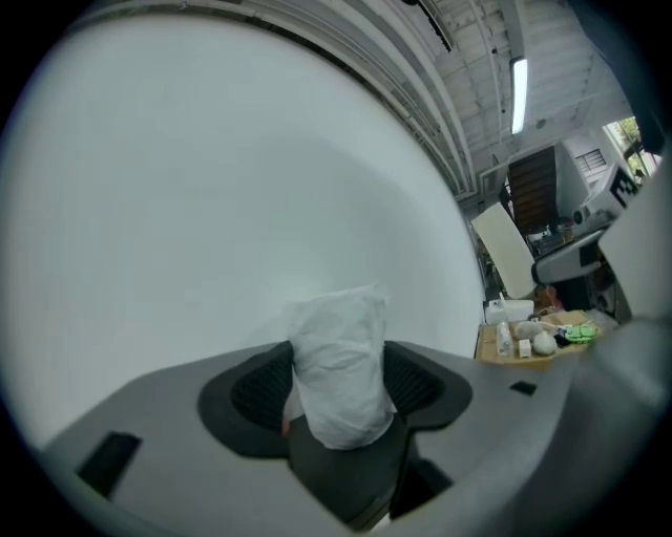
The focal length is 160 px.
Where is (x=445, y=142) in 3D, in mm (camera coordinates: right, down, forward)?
(1188, -1361, 1274)

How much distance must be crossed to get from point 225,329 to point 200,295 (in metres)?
0.03

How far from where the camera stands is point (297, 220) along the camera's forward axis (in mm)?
152

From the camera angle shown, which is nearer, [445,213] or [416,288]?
[416,288]

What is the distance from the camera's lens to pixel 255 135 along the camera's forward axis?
0.14m

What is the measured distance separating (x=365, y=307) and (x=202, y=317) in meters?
0.11

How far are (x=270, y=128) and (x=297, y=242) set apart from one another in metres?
0.16

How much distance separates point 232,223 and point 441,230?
70.5cm

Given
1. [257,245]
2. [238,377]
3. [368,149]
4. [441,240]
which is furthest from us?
[441,240]

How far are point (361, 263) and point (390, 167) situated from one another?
344mm

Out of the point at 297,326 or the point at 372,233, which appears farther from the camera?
the point at 372,233

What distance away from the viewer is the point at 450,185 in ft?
7.42

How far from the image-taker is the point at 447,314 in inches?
14.71

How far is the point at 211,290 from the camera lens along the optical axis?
0.301ft

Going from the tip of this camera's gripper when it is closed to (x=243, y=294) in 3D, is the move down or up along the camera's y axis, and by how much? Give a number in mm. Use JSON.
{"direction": "up", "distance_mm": 32}

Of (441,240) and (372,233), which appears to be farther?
(441,240)

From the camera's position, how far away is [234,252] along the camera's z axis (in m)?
0.11

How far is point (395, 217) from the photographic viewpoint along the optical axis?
298 mm

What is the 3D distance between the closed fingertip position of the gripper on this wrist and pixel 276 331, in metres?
0.06

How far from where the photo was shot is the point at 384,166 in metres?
0.36

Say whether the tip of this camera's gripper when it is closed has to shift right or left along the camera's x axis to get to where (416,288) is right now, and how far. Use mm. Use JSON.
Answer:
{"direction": "right", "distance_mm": 139}

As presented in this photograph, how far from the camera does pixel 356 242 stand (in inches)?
7.86

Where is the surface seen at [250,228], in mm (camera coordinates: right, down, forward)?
(-73, -31, 120)

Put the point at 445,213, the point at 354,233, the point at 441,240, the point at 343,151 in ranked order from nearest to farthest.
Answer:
the point at 354,233 → the point at 343,151 → the point at 441,240 → the point at 445,213

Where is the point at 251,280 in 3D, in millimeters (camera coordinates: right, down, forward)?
(-67, 12, 112)

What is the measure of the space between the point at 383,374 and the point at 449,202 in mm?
1653

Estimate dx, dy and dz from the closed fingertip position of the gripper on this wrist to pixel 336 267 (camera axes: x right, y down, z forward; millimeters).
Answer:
(-10, -50, 58)
